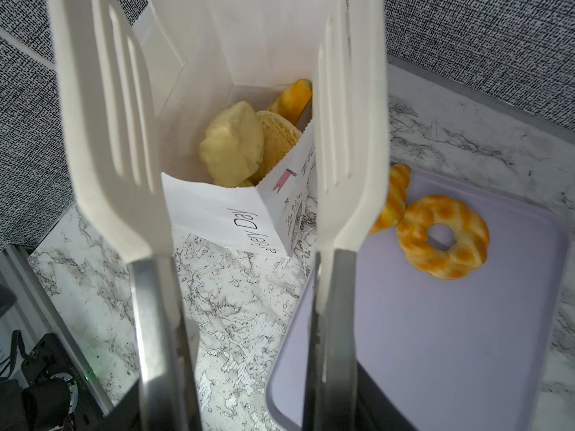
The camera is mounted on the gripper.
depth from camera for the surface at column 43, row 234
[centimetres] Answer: approx. 48.6 centimetres
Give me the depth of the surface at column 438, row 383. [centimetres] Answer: approx. 32.6 centimetres
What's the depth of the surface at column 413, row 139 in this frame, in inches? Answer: approx. 16.1 inches
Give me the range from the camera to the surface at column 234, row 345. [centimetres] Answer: approx. 35.7 centimetres
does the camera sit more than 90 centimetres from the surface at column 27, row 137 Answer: no
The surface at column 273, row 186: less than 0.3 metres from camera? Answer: yes
